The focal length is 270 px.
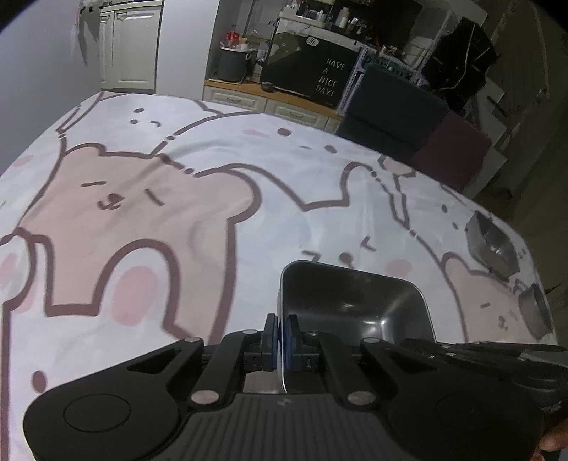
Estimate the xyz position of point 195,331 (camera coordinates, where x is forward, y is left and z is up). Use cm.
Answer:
(22.1, 7.8, -6.4)

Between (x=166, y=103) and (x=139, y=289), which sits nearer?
(x=139, y=289)

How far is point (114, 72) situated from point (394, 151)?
230.6 centimetres

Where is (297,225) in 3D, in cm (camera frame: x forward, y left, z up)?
(32.2, -1.7, 4.2)

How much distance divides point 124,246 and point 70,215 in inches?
3.78

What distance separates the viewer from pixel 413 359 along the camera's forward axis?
0.260 feet

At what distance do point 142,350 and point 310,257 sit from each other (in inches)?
7.87

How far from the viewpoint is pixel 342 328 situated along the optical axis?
21.1 centimetres

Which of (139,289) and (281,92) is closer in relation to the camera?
(139,289)

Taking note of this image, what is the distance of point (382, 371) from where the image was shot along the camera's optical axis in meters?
0.07

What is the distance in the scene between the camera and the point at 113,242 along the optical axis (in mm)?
241

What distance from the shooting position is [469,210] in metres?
0.50

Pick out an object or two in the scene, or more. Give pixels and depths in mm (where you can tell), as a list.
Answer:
- table (142, 199): 281 mm
- round steel bowl (536, 314)
- rectangular steel tray (359, 305): 216 mm

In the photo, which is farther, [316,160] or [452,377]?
[316,160]

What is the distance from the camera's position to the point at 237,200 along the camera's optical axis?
31.9 centimetres

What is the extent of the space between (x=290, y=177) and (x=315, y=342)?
0.998 ft

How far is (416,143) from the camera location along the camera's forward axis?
3.253ft

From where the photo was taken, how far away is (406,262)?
34.1 cm
